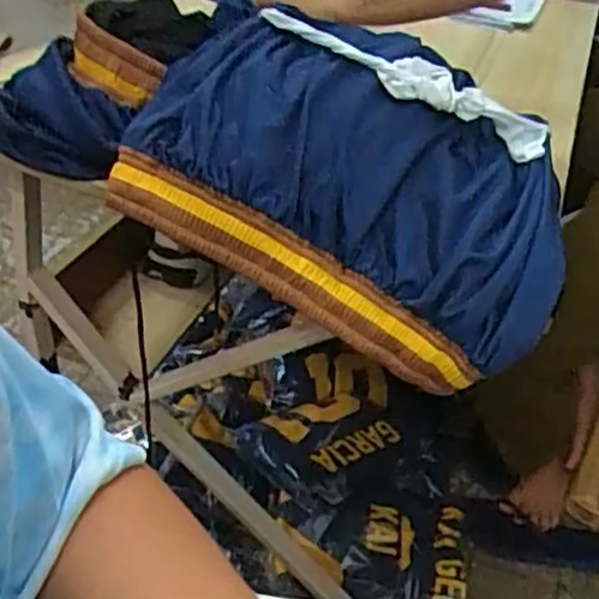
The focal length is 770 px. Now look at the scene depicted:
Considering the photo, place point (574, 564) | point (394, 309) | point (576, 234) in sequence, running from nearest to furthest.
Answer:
point (394, 309), point (576, 234), point (574, 564)

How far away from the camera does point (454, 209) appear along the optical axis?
0.605 metres

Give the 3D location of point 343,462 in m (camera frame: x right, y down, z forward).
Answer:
(0.065, 0.236, 1.128)

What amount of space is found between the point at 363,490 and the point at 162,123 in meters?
0.692

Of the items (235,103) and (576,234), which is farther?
(576,234)

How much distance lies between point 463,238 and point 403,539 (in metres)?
0.673

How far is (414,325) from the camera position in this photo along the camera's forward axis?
594 mm

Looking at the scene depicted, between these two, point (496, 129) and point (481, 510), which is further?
point (481, 510)

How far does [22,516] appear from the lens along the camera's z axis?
0.916 ft

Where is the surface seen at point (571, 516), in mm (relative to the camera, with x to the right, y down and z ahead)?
(423, 337, 1201)

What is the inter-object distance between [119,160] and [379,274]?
221 mm

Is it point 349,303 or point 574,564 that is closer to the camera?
point 349,303

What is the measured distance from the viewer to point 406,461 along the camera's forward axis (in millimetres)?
1223

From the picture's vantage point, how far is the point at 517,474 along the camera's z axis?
1.224 meters

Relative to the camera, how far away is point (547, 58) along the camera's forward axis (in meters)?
1.010

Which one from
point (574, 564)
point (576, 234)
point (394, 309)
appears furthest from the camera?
point (574, 564)

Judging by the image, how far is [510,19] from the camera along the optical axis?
116.2 cm

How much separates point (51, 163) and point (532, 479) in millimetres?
884

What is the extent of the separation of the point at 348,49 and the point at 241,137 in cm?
11.8

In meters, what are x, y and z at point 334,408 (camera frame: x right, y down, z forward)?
(0.056, 0.174, 1.240)

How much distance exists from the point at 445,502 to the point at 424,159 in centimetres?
74.3

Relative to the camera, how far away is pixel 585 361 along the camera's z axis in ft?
3.575

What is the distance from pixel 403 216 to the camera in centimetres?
60.7
